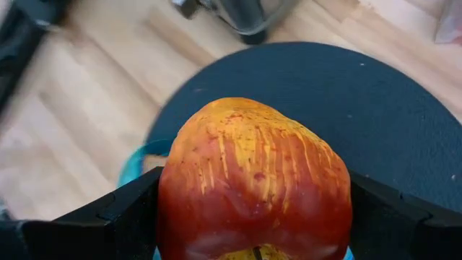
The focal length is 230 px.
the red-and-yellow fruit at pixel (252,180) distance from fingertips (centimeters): 4.3
